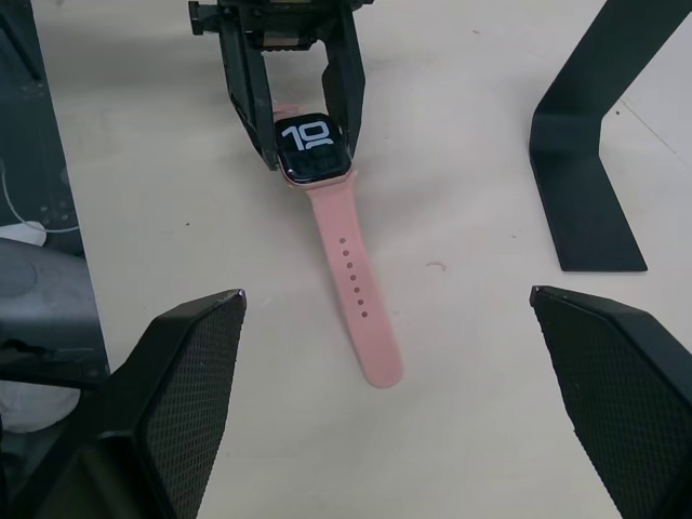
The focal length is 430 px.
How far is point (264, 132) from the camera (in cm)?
19.2
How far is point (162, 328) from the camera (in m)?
0.072
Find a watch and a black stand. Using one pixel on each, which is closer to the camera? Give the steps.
Watch: at (314, 151), depth ≈ 20.0 cm
Black stand: at (589, 227), depth ≈ 27.2 cm
Compare the depths: 20.0 < 27.2
Closer: watch
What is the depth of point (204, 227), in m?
0.246
